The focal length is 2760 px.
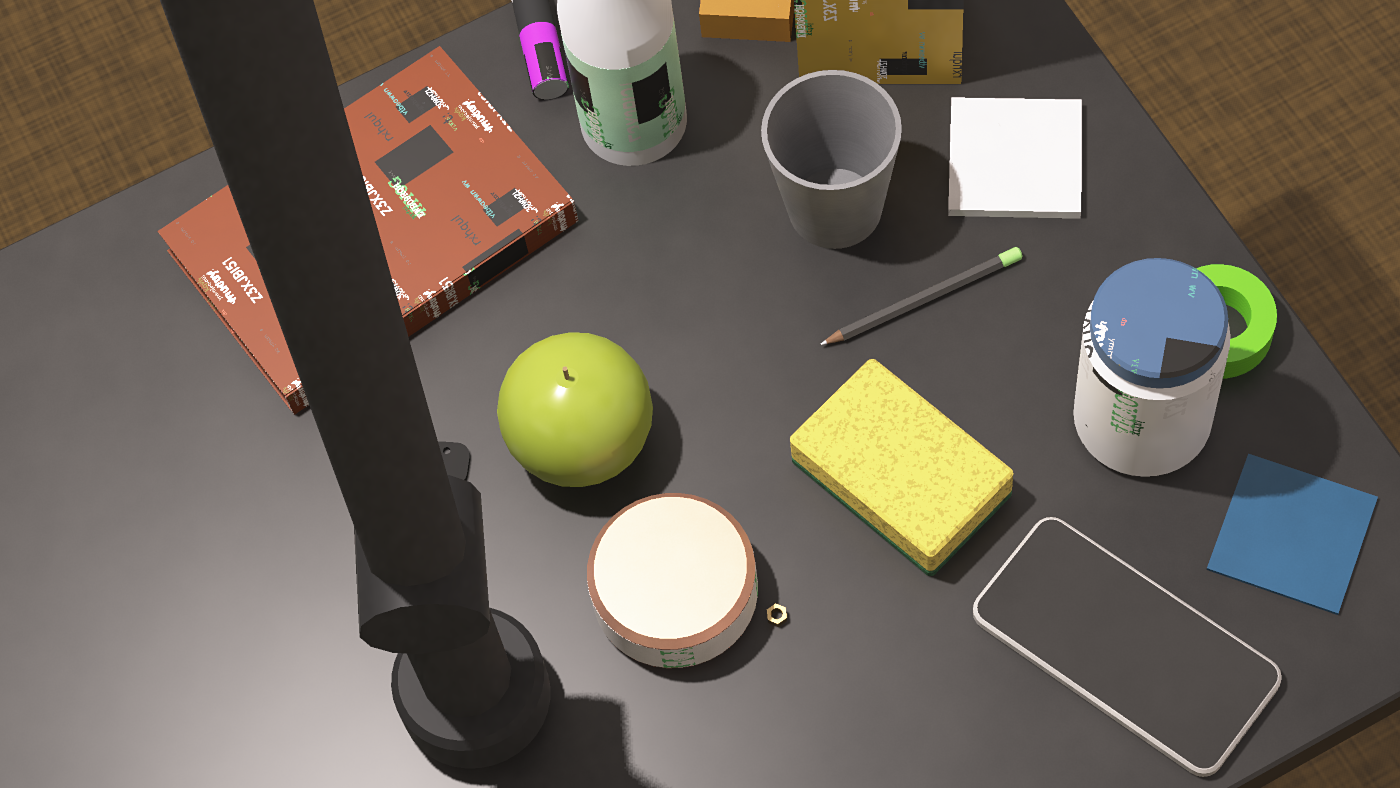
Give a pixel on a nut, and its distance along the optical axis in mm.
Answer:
(776,609), 1403 mm

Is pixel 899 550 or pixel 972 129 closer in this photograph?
pixel 899 550

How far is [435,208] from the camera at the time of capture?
59.04 inches

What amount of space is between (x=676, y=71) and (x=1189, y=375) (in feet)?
1.101

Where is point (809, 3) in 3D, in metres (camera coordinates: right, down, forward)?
(0.058, -0.208, 1.473)

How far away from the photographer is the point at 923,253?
1492 millimetres

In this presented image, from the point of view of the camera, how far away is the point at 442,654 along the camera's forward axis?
1.279 m

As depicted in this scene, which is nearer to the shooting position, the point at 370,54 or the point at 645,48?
the point at 645,48

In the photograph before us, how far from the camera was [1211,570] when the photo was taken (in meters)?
1.398

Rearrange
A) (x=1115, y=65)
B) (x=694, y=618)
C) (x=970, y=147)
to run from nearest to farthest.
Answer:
(x=694, y=618) < (x=970, y=147) < (x=1115, y=65)

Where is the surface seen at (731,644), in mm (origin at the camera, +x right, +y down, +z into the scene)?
(16, 126, 1393)

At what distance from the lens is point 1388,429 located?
2.347 m

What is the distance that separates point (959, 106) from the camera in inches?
59.97

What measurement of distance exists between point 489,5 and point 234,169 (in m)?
1.732

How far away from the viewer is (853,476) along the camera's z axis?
55.32 inches

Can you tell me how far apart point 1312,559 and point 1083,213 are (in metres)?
0.231

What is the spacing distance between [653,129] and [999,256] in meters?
0.200

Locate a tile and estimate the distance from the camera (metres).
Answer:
[1015, 158], 1.506 metres

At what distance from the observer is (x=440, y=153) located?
1.515 metres
